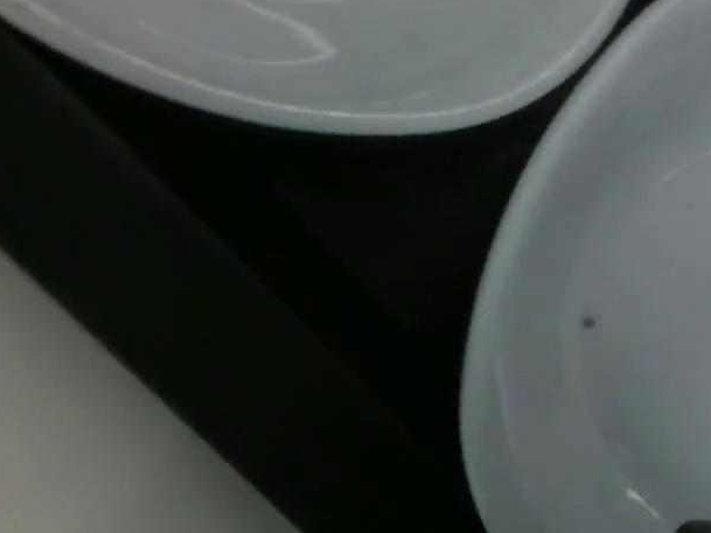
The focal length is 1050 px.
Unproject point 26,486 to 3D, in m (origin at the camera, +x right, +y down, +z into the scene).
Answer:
(-0.064, 0.043, 0.203)

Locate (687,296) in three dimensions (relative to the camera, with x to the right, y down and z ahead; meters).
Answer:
(0.067, 0.006, 0.212)

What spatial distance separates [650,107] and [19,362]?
12.7 cm

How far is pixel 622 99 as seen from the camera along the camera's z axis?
0.184 metres

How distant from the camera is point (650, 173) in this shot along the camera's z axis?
202 mm

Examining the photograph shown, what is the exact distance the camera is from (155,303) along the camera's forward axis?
18.1 centimetres

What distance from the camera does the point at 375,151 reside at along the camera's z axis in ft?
0.688

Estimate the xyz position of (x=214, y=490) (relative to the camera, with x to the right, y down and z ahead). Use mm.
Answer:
(-28, 45, 209)

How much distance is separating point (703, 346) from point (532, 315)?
0.046 metres

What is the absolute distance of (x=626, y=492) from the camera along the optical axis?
20.7cm

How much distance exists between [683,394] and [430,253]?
5.9cm

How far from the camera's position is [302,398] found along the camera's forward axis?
18.8cm

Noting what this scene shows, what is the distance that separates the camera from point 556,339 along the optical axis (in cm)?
19.9

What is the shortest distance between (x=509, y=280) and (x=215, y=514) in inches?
3.08

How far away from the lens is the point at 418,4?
0.197 meters

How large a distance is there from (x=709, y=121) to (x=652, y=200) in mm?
18

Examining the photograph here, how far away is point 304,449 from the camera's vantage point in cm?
19.0

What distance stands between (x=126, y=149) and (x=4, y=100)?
2.1 cm
